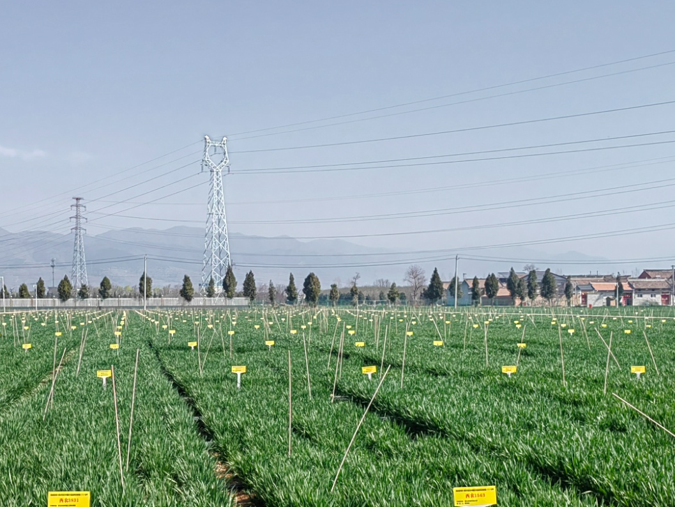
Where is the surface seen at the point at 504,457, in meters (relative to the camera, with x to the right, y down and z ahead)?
(1.49, 1.90, 6.20)

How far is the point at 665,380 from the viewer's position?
11.5m

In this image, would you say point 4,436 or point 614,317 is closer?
point 4,436

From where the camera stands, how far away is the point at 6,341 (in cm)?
1933

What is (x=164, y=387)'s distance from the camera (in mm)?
10081

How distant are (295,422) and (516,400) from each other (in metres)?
3.43

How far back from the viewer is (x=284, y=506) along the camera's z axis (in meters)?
4.49

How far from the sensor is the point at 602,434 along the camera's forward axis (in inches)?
275

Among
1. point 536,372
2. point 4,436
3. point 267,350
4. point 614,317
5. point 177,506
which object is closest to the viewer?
point 177,506

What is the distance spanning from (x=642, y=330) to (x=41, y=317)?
28842 mm

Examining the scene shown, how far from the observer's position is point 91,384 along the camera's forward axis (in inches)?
396

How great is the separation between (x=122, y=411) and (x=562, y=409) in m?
5.64

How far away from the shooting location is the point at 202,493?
15.3 feet

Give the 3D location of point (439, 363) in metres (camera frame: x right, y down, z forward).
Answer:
(2.03, 2.35, 14.02)

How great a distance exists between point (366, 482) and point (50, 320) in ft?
102

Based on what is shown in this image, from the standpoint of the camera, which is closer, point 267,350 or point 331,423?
point 331,423

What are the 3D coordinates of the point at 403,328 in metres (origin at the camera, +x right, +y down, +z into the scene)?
(2.37, 2.98, 25.60)

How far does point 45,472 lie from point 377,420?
417cm

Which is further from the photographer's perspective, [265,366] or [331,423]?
[265,366]

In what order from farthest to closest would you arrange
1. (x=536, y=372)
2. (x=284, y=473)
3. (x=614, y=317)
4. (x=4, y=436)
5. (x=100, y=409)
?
(x=614, y=317), (x=536, y=372), (x=100, y=409), (x=4, y=436), (x=284, y=473)

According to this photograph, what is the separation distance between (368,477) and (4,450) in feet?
11.2

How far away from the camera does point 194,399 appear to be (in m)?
9.55

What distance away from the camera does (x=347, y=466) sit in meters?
5.57
